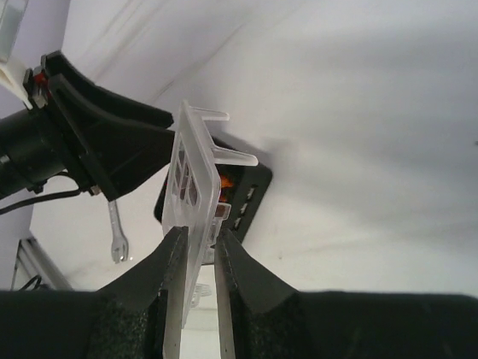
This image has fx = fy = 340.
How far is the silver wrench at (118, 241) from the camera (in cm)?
45.1
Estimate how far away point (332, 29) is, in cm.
23.1
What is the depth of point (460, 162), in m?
0.168
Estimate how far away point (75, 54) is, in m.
0.639
